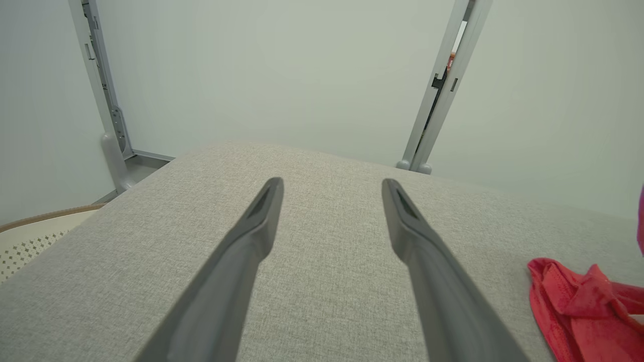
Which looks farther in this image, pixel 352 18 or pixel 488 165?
pixel 488 165

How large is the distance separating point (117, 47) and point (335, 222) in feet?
2.929

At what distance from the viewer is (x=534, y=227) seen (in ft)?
1.093

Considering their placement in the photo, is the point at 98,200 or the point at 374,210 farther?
the point at 98,200

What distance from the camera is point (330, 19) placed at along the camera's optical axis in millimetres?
614

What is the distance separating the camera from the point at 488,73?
621 mm

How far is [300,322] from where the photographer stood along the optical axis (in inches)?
7.39

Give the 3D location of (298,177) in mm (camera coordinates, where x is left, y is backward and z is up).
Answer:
(34, -357, -6)

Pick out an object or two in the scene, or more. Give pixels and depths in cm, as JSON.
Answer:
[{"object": "garment", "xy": [578, 311], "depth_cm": 19.1}]

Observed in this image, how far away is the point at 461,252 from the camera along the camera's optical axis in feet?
0.879

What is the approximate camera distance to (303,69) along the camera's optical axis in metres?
0.682

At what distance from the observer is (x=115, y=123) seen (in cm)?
84.3

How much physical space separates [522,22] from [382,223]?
2.088ft

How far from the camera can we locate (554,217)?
1.207 ft

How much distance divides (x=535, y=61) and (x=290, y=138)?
0.685 meters

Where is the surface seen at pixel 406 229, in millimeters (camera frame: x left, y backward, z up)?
(-27, -79, -18)

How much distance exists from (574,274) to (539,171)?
2.127ft

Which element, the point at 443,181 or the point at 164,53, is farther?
the point at 164,53
